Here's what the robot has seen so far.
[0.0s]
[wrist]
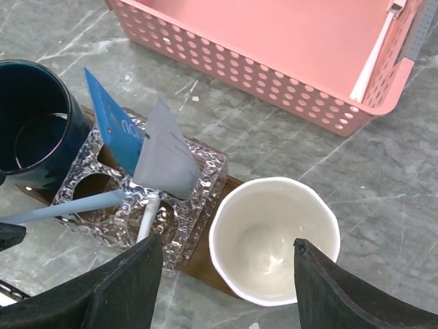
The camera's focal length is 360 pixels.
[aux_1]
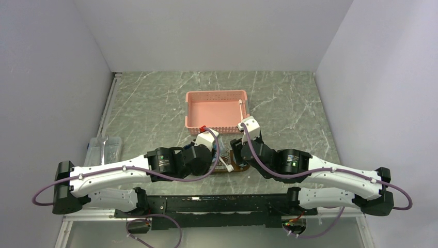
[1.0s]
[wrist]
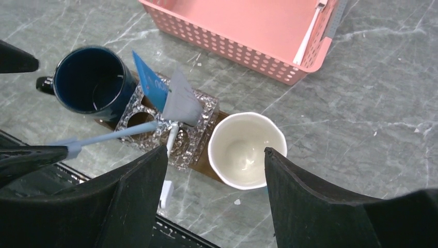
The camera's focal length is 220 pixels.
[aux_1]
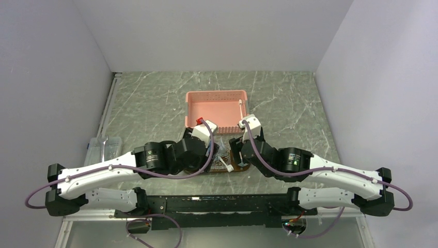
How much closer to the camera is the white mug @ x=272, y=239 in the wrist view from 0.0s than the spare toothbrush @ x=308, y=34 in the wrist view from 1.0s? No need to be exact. 158 mm
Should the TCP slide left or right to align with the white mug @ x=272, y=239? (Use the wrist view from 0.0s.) right
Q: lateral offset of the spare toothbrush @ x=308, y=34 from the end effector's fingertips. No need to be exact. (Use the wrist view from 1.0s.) 162 mm to the right
